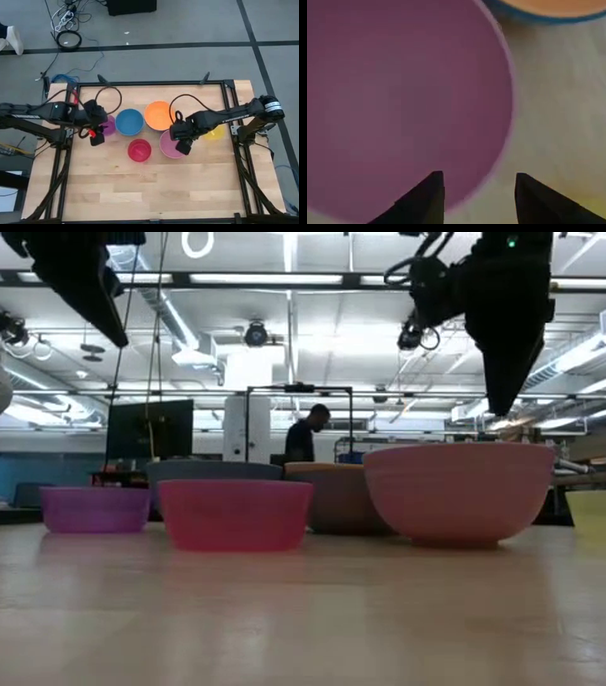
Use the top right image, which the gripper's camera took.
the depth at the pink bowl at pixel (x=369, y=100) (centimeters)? 20.1 centimeters
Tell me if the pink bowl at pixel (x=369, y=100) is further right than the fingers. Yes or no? no
